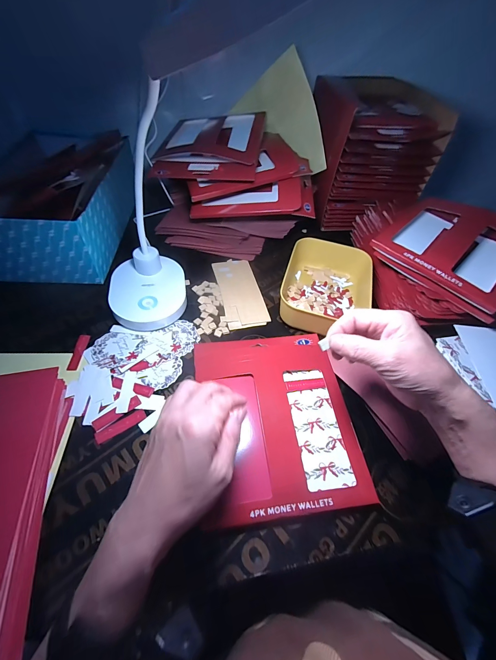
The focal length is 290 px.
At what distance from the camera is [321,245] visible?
54.1cm

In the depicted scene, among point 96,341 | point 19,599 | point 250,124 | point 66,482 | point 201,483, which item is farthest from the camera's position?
point 250,124

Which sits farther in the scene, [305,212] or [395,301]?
[305,212]

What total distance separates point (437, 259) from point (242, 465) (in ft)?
1.35

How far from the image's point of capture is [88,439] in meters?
0.34

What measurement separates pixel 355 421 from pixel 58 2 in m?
0.92

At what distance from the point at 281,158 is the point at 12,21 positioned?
53.9 cm

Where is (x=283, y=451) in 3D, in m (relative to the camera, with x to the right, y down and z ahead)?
(0.040, 0.140, 0.331)

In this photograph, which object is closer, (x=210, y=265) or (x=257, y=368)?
(x=257, y=368)

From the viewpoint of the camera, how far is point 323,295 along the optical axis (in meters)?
0.51

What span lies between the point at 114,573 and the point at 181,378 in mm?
235

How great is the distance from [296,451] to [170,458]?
0.579ft

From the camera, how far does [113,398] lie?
373 millimetres

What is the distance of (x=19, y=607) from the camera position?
0.765ft

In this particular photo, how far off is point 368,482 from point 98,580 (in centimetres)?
27.1

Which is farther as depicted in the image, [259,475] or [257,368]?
[257,368]

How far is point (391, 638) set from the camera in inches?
9.38

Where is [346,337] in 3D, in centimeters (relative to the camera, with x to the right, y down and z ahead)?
(9.4, 0.8, 27.2)

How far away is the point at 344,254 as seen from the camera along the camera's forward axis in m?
0.54

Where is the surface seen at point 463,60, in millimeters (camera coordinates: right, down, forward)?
(505, -632, 673)

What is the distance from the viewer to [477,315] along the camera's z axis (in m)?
0.43

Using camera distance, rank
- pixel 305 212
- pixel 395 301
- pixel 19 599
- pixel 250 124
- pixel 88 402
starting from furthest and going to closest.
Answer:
pixel 250 124
pixel 305 212
pixel 395 301
pixel 88 402
pixel 19 599

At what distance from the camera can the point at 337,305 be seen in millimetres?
503
